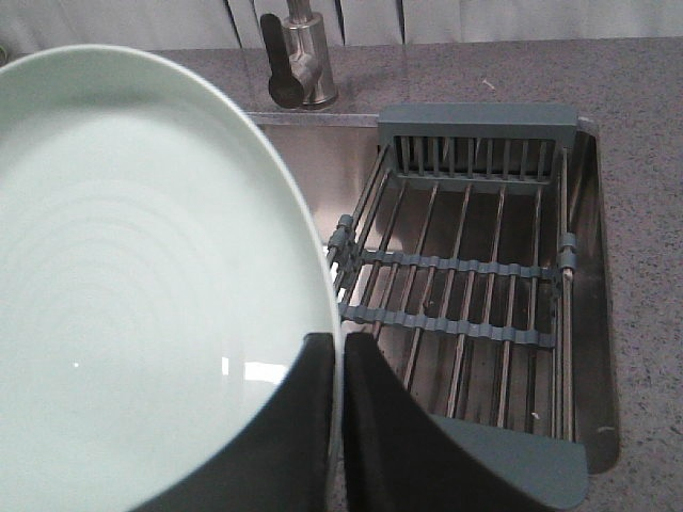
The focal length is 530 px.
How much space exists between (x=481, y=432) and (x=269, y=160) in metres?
0.21

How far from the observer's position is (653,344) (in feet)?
1.03

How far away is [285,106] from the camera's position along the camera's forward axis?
559 mm

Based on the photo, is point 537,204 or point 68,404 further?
point 537,204

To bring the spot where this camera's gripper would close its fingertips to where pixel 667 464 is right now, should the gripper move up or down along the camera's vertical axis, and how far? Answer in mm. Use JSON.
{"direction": "down", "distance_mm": 82}

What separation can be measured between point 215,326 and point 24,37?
0.87 meters

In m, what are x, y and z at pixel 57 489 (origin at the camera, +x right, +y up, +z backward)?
(-0.082, -0.072, -0.153)

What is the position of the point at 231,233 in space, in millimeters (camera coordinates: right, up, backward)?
(-32, 2, -155)

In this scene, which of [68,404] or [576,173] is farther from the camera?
[576,173]

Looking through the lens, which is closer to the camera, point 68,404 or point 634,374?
point 68,404

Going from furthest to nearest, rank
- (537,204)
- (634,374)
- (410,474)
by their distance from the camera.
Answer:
(537,204)
(634,374)
(410,474)

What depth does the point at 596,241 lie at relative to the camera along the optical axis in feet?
1.27

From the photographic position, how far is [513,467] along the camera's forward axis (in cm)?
25.8

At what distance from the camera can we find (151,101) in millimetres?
154

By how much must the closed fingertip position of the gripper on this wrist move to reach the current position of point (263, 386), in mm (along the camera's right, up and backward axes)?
(-22, -11, -29)

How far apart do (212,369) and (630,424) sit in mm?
238

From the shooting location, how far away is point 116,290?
162 mm

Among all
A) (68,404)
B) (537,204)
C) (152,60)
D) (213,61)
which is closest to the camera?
(152,60)

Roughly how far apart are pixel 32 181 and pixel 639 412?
0.30 m

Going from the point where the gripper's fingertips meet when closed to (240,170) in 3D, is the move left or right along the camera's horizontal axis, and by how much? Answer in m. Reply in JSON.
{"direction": "left", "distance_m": 0.029}

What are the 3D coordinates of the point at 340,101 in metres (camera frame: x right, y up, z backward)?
(0.000, 0.156, -0.593)

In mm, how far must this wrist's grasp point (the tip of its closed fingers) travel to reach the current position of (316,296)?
26

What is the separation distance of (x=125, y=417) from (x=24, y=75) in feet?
0.34

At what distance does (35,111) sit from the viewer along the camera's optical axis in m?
0.16

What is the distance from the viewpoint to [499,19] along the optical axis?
620 millimetres

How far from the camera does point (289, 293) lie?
15.0cm

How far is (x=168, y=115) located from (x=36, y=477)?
0.11 m
